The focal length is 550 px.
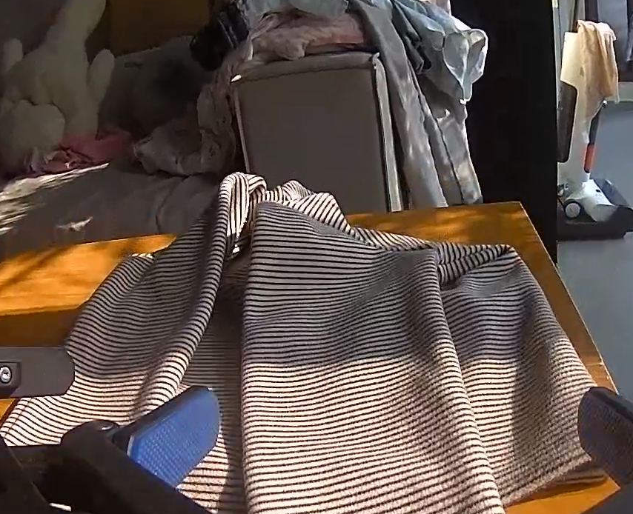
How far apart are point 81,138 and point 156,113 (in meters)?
0.234

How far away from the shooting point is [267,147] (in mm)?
900

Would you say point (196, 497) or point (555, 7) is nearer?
point (196, 497)

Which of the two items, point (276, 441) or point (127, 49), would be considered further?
point (127, 49)

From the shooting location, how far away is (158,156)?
43.91 inches

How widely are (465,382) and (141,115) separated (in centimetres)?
139.3

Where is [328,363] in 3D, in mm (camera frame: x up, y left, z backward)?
(-57, -6, -291)

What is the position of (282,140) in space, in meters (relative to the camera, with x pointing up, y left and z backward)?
(0.190, 0.059, -0.891)

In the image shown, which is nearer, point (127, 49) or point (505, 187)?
point (505, 187)

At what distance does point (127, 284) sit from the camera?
38.9cm

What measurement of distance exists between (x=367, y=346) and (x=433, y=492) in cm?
11.2

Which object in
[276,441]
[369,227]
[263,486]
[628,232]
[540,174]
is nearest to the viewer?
[263,486]

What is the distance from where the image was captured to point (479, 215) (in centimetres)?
48.9

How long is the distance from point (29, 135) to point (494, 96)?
1.338m

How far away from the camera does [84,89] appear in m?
1.454

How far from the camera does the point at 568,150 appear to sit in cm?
156.6

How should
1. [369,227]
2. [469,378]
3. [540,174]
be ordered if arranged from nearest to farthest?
[469,378] < [369,227] < [540,174]

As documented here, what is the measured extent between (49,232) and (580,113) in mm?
1473

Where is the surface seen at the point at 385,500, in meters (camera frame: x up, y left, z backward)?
(-0.095, -0.025, -0.200)

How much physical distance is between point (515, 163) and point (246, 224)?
1.100 meters

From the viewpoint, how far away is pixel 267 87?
34.03 inches

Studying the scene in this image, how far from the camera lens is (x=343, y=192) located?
0.906 metres

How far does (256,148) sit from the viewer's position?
906 millimetres
